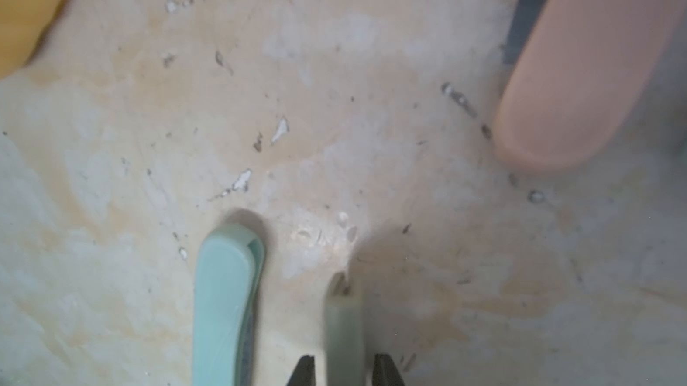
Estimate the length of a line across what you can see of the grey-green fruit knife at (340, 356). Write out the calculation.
Actual size ≈ 1.2 cm
Opposite edges: (324, 357), (366, 355)
Size in pixels = √((366 − 324)² + (357 − 355)²) = 42 px
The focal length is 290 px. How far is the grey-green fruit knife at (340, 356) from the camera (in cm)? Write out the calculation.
Distance = focal length × actual size / size in pixels = 290 × 1.2 / 42 = 8.3 cm
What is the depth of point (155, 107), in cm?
9.7
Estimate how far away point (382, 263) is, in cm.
8.5
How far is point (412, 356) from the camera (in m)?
0.089
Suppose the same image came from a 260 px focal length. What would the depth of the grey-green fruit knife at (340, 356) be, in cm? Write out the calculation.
Distance = focal length × actual size / size in pixels = 260 × 1.2 / 42 = 7.4 cm
